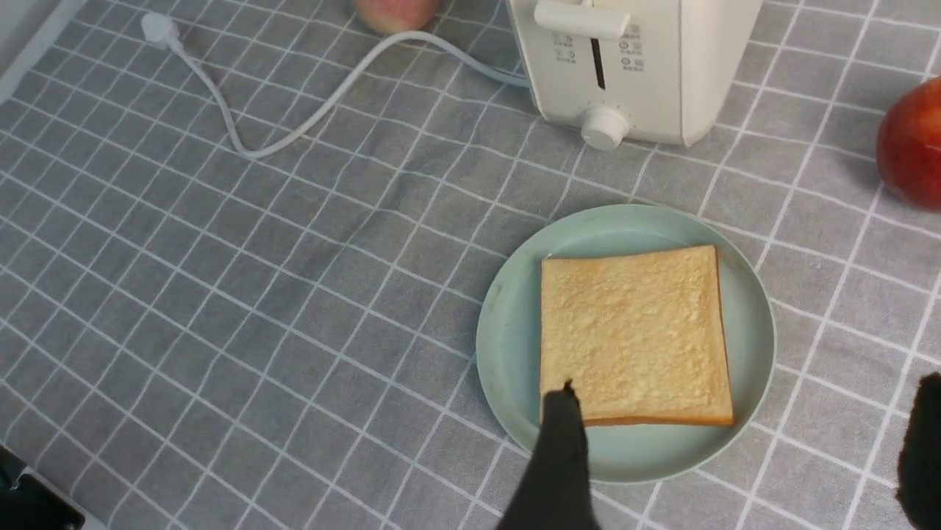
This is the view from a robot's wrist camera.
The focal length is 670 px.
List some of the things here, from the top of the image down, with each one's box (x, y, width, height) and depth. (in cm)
- white toaster: [507, 0, 255, 149]; 41.7 cm
- light green plate: [476, 205, 300, 279]; 45.8 cm
- slice of toast: [540, 246, 194, 179]; 40.2 cm

